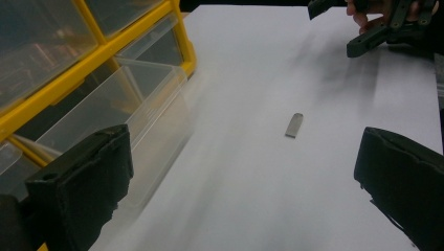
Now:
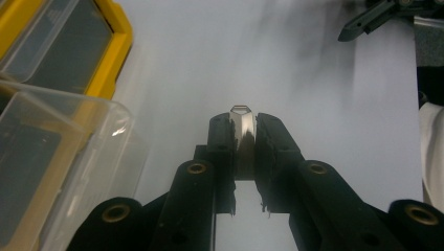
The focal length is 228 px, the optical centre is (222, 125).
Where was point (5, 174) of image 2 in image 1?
[102, 112]
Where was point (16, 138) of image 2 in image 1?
[114, 93]
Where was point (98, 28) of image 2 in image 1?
[175, 54]
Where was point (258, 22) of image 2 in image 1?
[292, 59]
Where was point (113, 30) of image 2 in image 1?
[184, 59]
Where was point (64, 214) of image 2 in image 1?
[134, 113]
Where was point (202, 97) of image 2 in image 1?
[240, 104]
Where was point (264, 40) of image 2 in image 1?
[296, 70]
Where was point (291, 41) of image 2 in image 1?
[319, 70]
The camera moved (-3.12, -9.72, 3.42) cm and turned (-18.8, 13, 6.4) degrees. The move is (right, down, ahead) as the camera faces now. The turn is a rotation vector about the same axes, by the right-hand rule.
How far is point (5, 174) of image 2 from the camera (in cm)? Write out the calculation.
Same point in image 1: (102, 112)
Lens distortion: small
Without the rotation = (102, 112) rotated by (18.8, -13, -6.4) degrees = (7, 44)
Parallax in y = 44 - 174 = -130 px
Pixels from centre = 44 - 125 = -81 px
Depth = (focal length * move down - pixels from centre * move ahead) / parallax = (228 * (-9.72) - (-81) * 3.42) / (-130) = (-2216.16 - (-277.02)) / (-130) = -1939.14 / (-130) = 14.9 cm
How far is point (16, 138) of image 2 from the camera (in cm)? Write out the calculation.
Same point in image 1: (114, 93)
Lens distortion: small
Without the rotation = (114, 93) rotated by (18.8, -13, -6.4) degrees = (15, 17)
Parallax in y = 17 - 138 = -121 px
Pixels from centre = 17 - 125 = -108 px
Depth = (focal length * move down - pixels from centre * move ahead) / parallax = (228 * (-9.72) - (-108) * 3.42) / (-121) = (-2216.16 - (-369.36)) / (-121) = -1846.8 / (-121) = 15.3 cm
